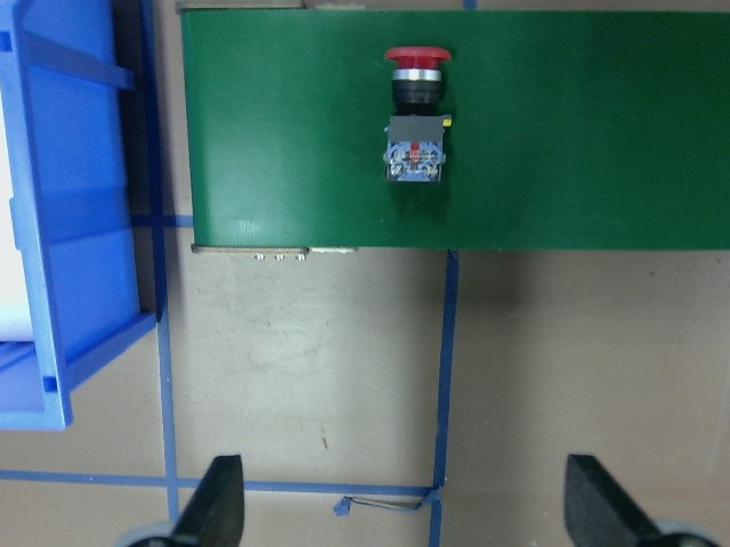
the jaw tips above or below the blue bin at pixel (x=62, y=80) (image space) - Below
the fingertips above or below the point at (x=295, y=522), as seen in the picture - Above
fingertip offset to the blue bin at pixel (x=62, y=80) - Left 0.201m / up 0.158m / forward 0.181m
